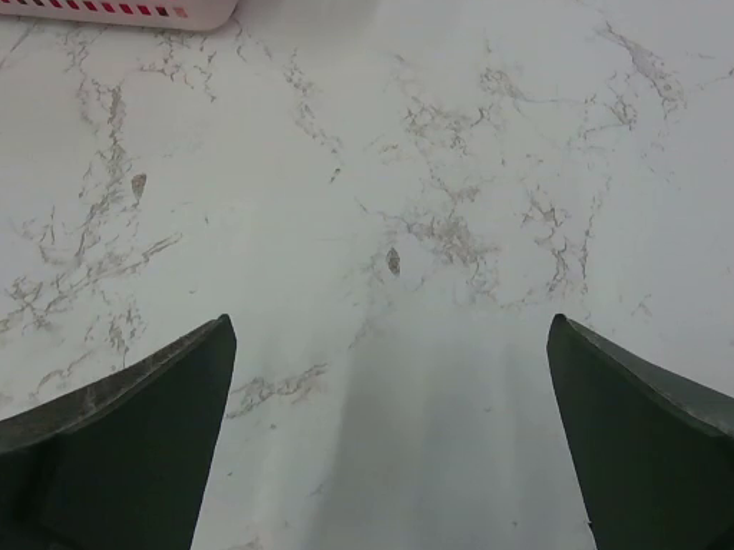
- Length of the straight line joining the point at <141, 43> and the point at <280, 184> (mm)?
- About 139 mm apart.
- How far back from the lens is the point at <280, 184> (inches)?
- The camera is 10.4 in from the point at <280, 184>.
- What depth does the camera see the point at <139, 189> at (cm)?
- 26.8 cm, roughly.
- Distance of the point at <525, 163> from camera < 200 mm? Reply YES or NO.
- NO
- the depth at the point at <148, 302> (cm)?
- 23.7 cm.
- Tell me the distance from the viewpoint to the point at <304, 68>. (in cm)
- Maybe 30.4 cm.
